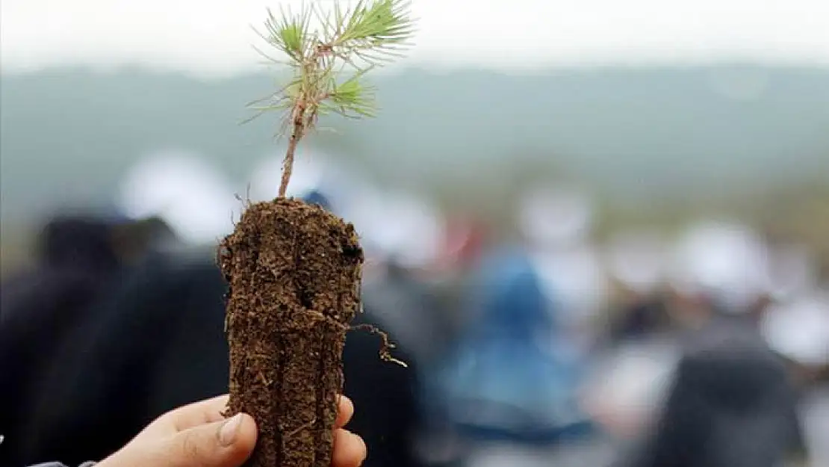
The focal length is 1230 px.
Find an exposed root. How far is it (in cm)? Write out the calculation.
Pixel: (385, 344)
Edges: (364, 324), (405, 367)
Apparent span = sqrt((405 - 364)^2 + (367 - 324)^2) = 59 px
Real span ≈ 2.5 cm
Distance from the camera = focal length * real span / apparent span = 1230 * 2.5 / 59 = 52.1 cm
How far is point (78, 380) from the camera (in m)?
0.728
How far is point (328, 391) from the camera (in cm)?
48.7
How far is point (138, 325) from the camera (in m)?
0.710
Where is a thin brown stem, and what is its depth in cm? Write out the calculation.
Pixel: (292, 148)
Edges: (281, 196), (301, 102)
Apparent span = sqrt((301 - 281)^2 + (196 - 102)^2) = 96 px
Real span ≈ 3.9 cm
Distance from the camera = focal length * real span / apparent span = 1230 * 3.9 / 96 = 50.0 cm
